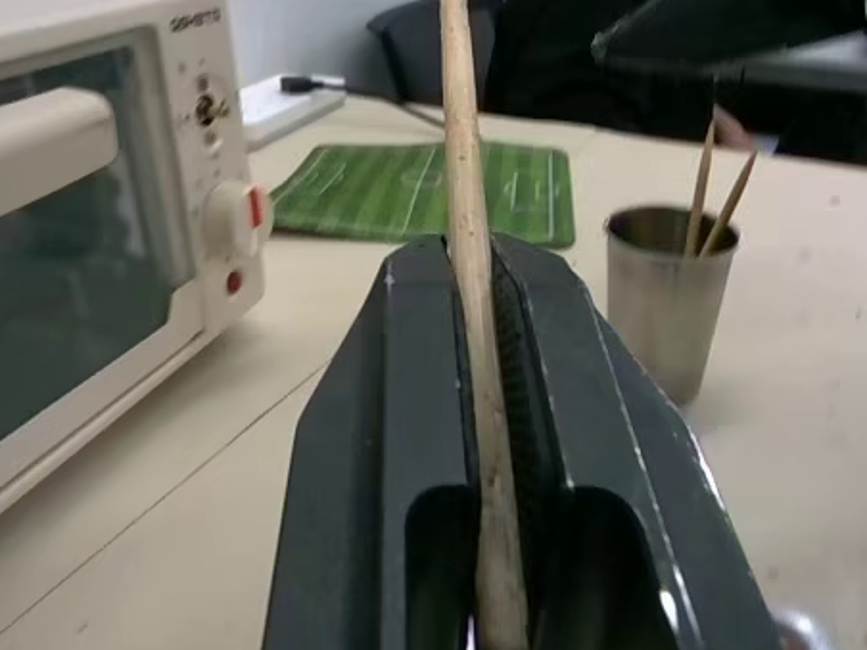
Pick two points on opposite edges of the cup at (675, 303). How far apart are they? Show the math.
Physical span: about 5.3 cm
Endpoints: (607, 286), (718, 315)
Span in pixels = sqrt((718 - 607)^2 + (315 - 286)^2) = 115 px
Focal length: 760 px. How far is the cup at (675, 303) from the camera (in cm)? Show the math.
Depth = focal length * physical span / span in pixels = 760 * 5.3 / 115 = 35.0 cm
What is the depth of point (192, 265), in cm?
34.7
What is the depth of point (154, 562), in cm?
29.0
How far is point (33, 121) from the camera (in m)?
0.23
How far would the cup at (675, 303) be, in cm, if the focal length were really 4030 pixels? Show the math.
Depth = focal length * physical span / span in pixels = 4030 * 5.3 / 115 = 185.7 cm
